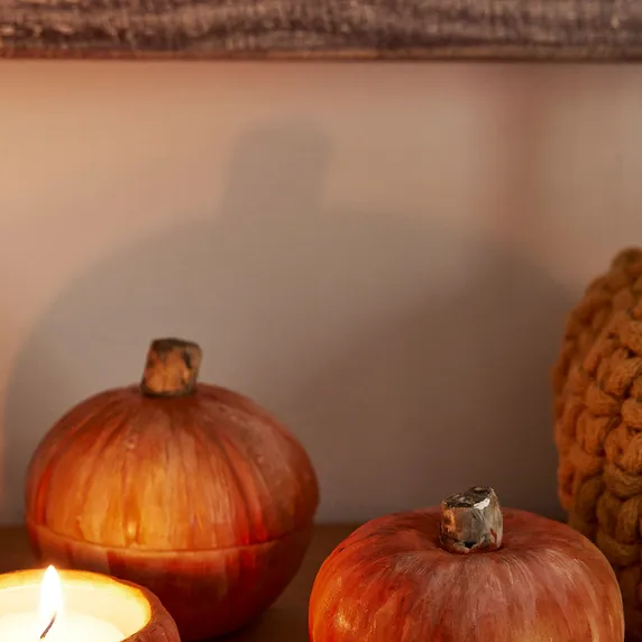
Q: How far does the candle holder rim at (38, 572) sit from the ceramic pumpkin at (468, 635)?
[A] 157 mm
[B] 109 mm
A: A
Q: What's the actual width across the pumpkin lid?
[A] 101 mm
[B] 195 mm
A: A
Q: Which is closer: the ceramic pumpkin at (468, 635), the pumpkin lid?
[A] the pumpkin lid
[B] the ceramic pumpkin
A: B
